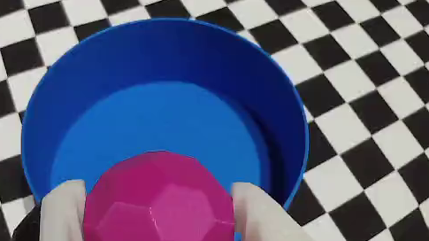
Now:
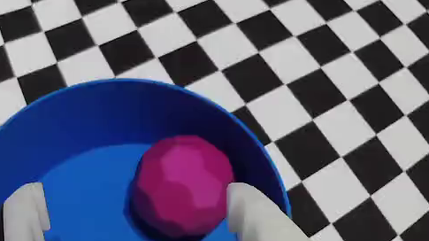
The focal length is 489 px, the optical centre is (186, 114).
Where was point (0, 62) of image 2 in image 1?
[58, 14]
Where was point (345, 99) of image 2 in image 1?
[351, 59]
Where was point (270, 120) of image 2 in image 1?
[290, 69]
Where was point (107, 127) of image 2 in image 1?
[154, 63]
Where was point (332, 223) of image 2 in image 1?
[338, 153]
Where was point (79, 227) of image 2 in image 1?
[125, 145]
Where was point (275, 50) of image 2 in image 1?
[292, 17]
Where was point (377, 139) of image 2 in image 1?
[376, 91]
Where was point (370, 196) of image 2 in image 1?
[369, 134]
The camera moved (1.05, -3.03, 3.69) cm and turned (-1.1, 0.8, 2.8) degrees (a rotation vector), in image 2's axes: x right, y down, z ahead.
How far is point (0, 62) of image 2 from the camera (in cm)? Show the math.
Same point in image 1: (58, 14)
Lens distortion: too large to triangulate
Depth ≈ 20.6 cm
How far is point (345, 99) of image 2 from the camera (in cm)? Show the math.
Same point in image 1: (351, 59)
Lens distortion: too large to triangulate
Depth ≈ 19.7 cm
